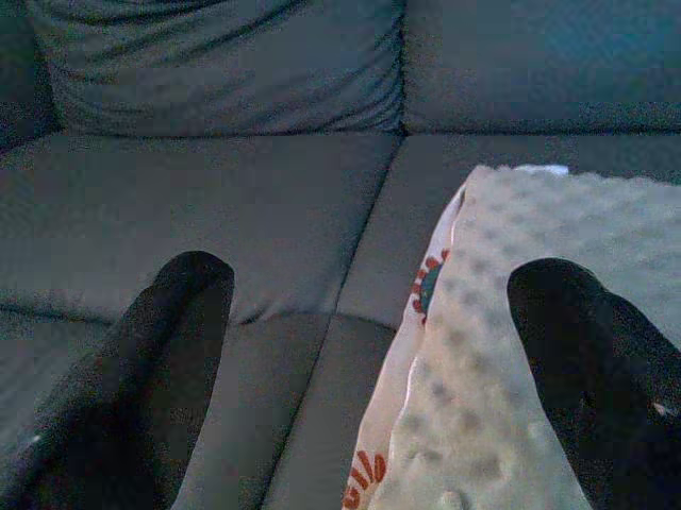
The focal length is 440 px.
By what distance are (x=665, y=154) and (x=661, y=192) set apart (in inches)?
7.10

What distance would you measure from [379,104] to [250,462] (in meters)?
0.41

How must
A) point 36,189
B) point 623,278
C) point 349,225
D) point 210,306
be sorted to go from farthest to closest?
point 36,189 → point 349,225 → point 623,278 → point 210,306

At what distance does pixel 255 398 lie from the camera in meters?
0.25

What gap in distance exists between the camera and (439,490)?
127mm

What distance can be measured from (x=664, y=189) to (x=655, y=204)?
0.63 inches

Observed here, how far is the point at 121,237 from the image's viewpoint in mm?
397

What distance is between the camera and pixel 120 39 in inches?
20.56

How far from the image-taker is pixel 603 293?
77 mm

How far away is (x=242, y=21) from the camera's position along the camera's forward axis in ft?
1.61

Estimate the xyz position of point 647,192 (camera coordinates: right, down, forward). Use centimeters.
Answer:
(16.8, -3.4, 23.8)

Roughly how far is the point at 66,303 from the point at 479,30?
0.46 m

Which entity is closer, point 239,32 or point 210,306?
point 210,306

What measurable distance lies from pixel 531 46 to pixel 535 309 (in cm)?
42.3

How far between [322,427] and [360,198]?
23.2 centimetres

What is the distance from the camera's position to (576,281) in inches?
3.20

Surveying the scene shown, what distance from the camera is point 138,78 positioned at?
1.755 ft

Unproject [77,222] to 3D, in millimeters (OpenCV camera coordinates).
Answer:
(-264, -31, 424)

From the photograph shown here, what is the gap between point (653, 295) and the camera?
0.18m

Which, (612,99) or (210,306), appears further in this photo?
(612,99)

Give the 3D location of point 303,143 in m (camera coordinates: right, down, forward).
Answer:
(-0.046, -0.125, 0.490)

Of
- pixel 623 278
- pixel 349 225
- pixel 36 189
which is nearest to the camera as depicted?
pixel 623 278

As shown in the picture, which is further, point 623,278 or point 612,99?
point 612,99
